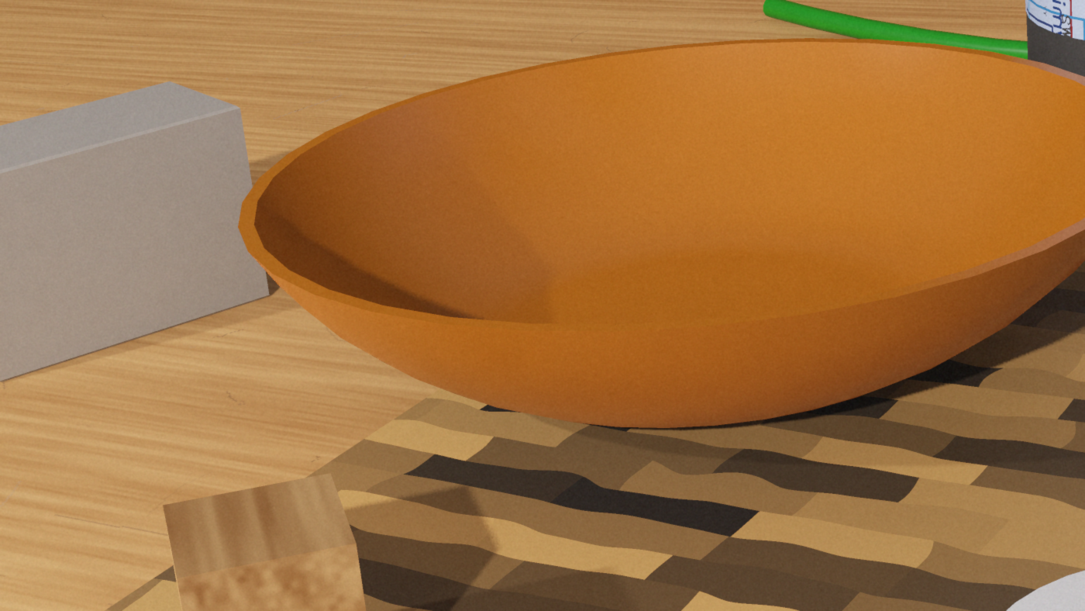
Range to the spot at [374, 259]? ~475 mm
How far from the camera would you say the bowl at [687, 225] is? ~506 mm
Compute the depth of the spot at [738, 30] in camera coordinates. ~682 mm
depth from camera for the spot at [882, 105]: ~507 mm
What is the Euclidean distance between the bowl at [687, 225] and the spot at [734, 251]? ~16 mm
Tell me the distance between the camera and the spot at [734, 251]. ~495 mm
